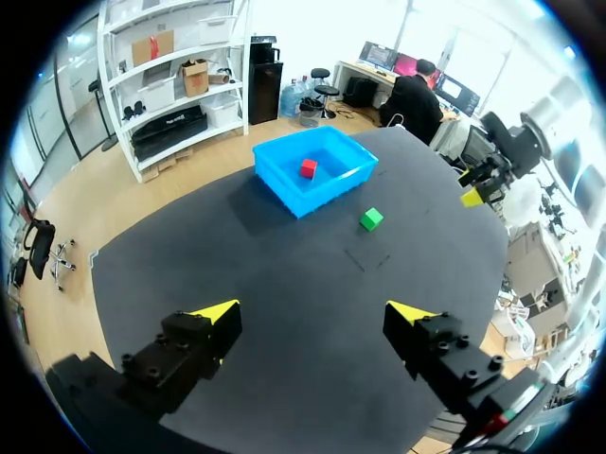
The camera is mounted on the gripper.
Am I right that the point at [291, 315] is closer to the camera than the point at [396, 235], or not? yes
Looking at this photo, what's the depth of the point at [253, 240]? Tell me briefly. About 0.334 meters.
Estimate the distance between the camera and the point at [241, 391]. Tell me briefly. Looks like 0.198 meters.
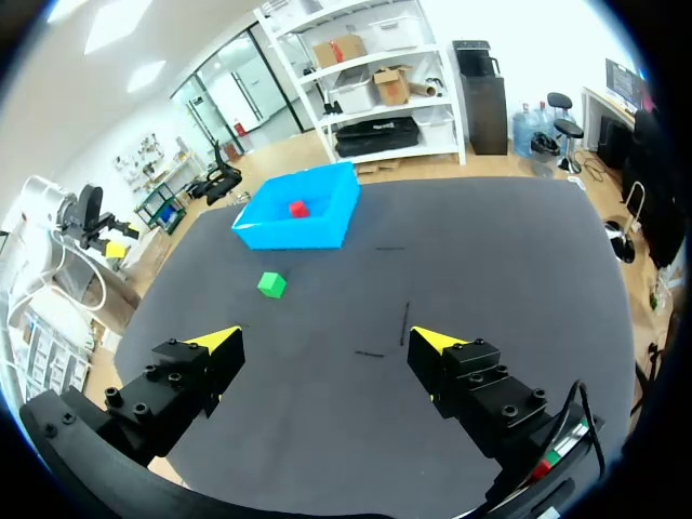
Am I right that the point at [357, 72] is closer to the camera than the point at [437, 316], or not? no
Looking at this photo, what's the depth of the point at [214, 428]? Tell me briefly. About 0.234 meters.
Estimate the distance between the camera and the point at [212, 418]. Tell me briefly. Looks like 0.247 meters.
